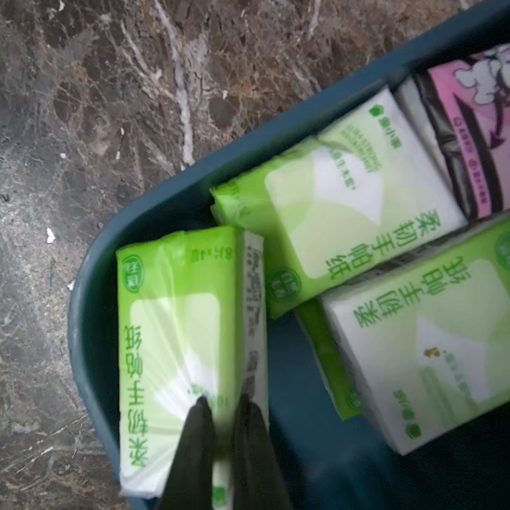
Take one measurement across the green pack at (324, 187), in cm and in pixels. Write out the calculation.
Actual span: about 4.7 cm
Endpoints: (300, 142), (369, 269)
Span in the image = sqrt((369 - 300)^2 + (269 - 142)^2) = 145 px
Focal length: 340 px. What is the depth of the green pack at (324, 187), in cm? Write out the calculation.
Depth = focal length * actual span / span in the image = 340 * 4.7 / 145 = 11.0 cm
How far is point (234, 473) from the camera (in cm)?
7.9
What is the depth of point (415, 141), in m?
0.116
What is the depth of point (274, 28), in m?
0.177
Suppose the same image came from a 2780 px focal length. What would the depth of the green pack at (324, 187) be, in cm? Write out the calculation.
Depth = focal length * actual span / span in the image = 2780 * 4.7 / 145 = 90.1 cm
